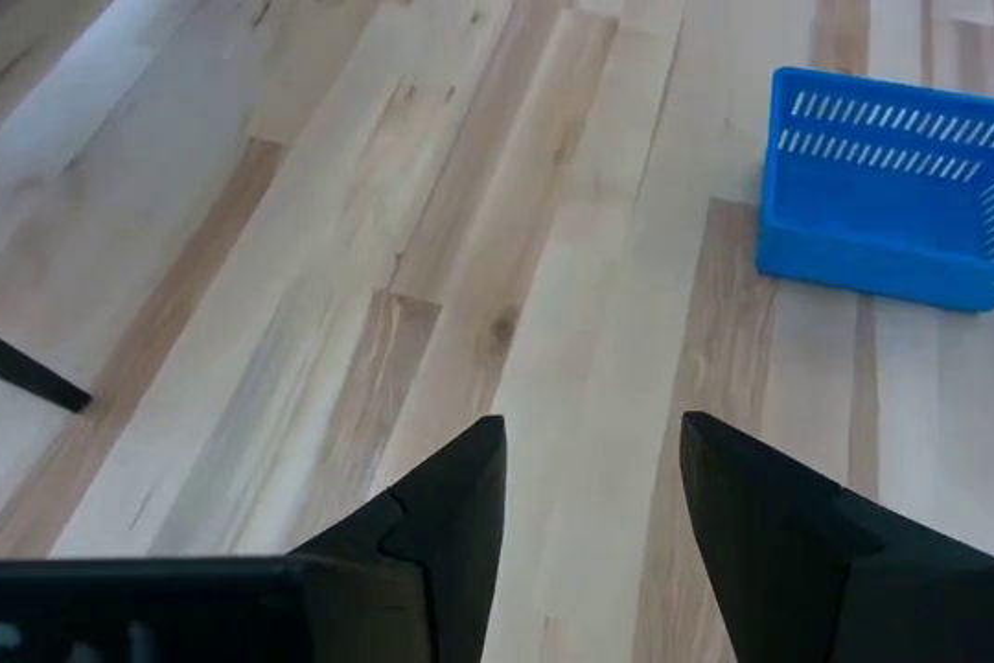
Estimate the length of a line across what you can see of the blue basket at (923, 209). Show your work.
Actual size ≈ 11.9 cm
Edges: (915, 301), (949, 92)
Apparent size = √((949 - 915)² + (301 - 92)²) = 212 px
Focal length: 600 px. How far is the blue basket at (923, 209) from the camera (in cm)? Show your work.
Distance from the camera = focal length · actual size / apparent size = 600 · 11.9 / 212 = 33.7 cm
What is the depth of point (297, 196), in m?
0.36
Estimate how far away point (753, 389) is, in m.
0.31
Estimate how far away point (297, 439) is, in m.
0.30
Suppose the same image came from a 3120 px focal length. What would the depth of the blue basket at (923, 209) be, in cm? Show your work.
Distance from the camera = focal length · actual size / apparent size = 3120 · 11.9 / 212 = 175.1 cm
